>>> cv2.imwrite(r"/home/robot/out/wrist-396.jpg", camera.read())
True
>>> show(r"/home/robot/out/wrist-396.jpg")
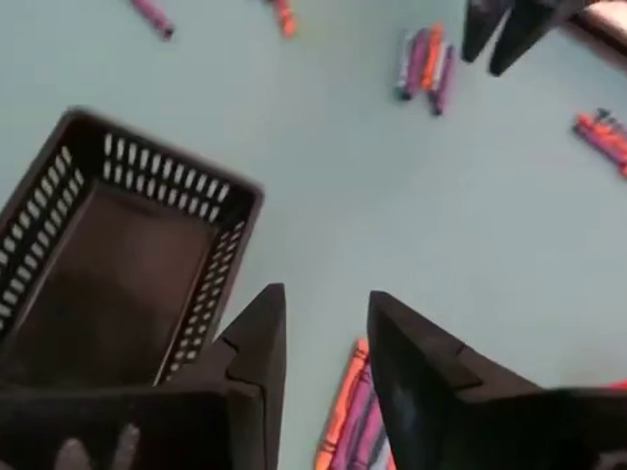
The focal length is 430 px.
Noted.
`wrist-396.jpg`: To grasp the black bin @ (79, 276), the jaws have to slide left.
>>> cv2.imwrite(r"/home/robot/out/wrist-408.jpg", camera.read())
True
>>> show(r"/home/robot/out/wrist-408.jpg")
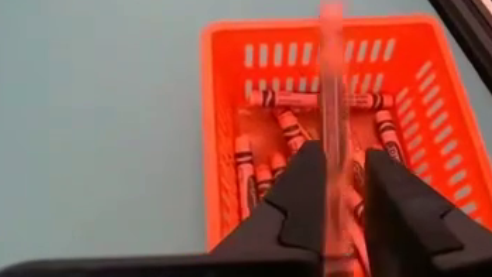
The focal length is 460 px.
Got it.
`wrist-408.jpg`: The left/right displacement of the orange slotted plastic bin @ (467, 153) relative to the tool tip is 2.3 inches right.
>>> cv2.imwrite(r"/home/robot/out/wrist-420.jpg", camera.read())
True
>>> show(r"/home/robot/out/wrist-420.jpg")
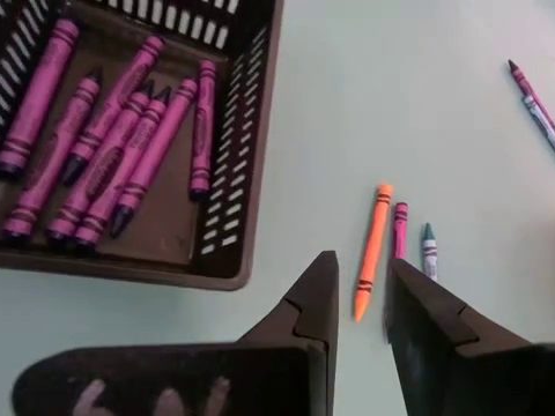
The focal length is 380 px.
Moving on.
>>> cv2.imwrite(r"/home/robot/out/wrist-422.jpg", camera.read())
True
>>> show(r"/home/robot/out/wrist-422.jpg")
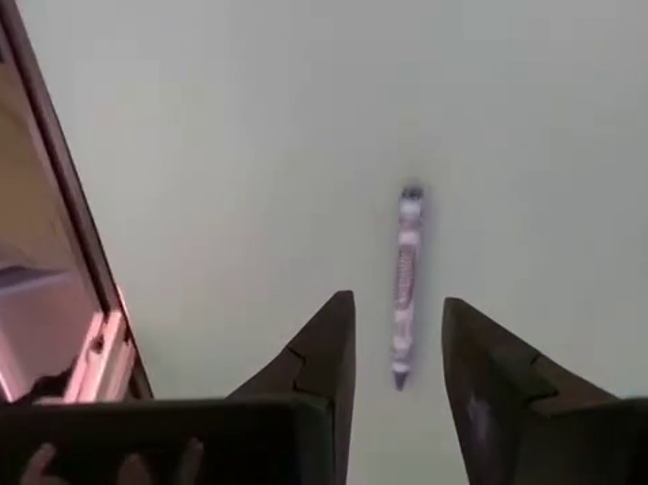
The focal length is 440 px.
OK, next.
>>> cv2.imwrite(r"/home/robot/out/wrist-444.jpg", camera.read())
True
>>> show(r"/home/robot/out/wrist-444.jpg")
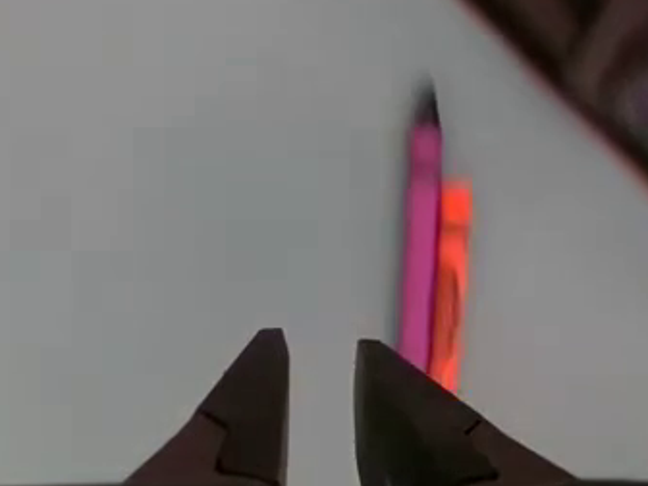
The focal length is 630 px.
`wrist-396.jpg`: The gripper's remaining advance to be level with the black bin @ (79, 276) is 5.0 inches.
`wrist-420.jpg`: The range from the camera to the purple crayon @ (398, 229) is 9.8 inches.
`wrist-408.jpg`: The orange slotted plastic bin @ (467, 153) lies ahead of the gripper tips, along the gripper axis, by 3.1 inches.
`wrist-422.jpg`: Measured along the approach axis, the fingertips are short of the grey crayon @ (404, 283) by 3.0 inches.
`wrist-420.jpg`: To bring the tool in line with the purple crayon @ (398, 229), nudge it right.
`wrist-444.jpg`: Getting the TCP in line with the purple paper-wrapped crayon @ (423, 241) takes 1.2 inches right and 0.1 inches up.
